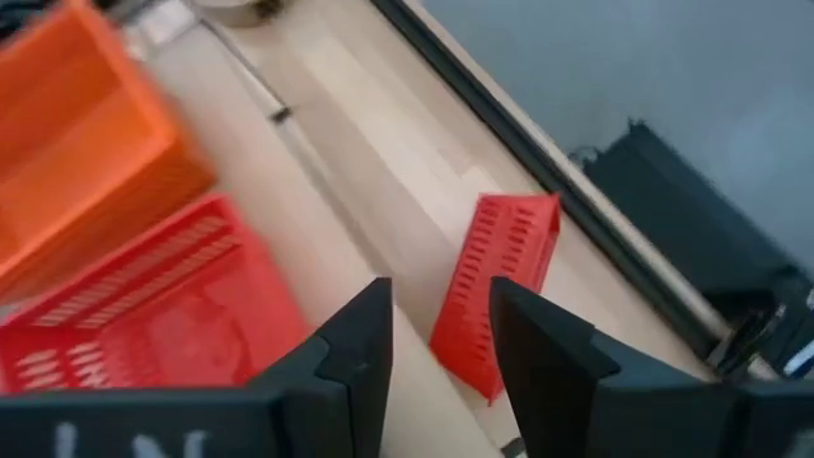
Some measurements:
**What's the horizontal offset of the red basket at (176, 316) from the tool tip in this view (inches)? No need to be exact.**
6 left

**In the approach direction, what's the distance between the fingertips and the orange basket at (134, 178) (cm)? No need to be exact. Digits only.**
11

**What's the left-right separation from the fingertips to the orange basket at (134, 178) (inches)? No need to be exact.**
6 left

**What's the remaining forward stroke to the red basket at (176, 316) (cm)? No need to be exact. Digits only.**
13

